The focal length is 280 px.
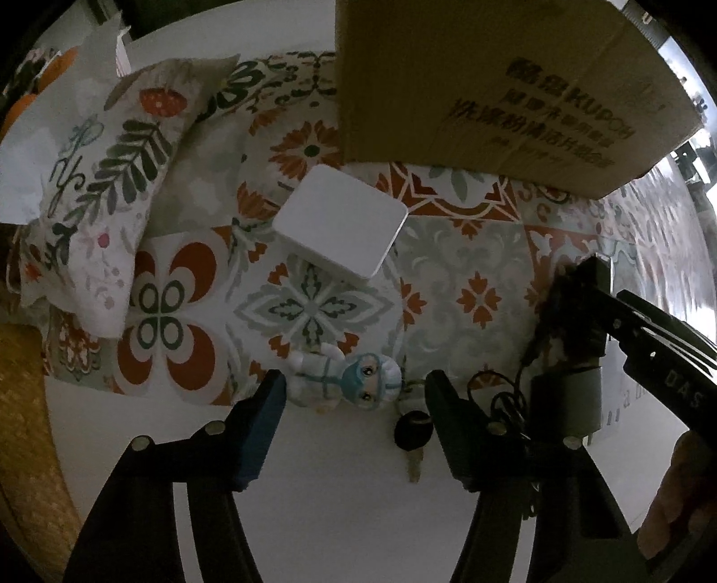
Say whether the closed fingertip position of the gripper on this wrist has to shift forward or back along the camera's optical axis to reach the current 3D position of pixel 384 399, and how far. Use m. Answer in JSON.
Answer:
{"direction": "back", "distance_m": 0.021}

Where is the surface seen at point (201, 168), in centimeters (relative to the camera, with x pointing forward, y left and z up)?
(14.7, 10.3, 9.1)

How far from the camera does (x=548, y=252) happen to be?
0.507 feet

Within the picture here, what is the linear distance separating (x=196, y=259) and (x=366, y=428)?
13.2cm

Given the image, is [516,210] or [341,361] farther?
[516,210]

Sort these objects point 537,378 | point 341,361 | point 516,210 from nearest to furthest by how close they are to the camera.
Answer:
1. point 341,361
2. point 537,378
3. point 516,210

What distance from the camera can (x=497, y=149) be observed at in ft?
0.421

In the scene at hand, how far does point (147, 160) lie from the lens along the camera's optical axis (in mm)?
111

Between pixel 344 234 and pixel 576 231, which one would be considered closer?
pixel 344 234

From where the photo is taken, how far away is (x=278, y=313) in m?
0.137

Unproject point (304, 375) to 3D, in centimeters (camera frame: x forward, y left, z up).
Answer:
(12.0, 2.3, -3.1)

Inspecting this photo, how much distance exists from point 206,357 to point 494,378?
0.160m

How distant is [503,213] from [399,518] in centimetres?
20.1

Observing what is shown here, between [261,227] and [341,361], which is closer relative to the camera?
[341,361]

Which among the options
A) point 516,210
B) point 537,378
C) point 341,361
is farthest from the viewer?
point 516,210

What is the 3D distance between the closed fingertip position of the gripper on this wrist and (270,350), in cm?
4.4

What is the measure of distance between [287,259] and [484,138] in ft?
0.425

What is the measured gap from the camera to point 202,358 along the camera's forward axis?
0.130m

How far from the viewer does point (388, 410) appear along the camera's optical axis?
0.133 meters

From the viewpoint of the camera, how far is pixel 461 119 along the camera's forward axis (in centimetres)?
10.8

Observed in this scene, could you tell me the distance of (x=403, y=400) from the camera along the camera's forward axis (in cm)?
13.4

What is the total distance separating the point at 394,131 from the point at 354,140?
0.071 feet

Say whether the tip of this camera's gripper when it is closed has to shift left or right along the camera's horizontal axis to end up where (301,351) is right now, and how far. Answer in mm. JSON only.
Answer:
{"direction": "left", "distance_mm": 26}

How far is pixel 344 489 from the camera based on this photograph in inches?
4.93

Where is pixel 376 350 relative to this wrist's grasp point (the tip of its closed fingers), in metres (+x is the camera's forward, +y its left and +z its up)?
(0.007, -0.011, 0.012)

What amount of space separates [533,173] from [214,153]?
0.221m

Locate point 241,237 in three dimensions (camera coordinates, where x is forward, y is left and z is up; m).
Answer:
(0.142, 0.064, 0.038)
